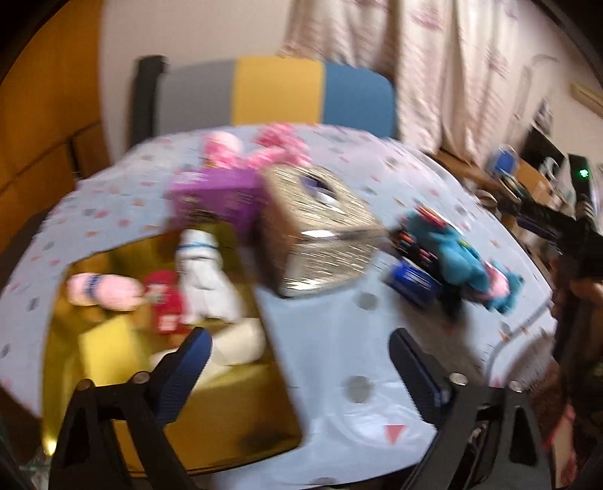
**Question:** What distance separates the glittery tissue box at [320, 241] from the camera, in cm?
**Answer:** 22.4cm, roughly.

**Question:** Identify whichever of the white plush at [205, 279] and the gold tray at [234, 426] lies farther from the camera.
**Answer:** The white plush is the farther one.

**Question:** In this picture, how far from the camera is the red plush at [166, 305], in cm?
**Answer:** Estimated at 20.5cm.

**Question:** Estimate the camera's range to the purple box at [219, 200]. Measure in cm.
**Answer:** Roughly 27.4cm from the viewpoint.

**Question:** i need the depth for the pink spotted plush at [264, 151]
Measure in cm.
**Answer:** The camera is 39.0cm from the pink spotted plush at [264, 151].

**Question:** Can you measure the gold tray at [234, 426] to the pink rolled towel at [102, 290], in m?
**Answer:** ~0.215m

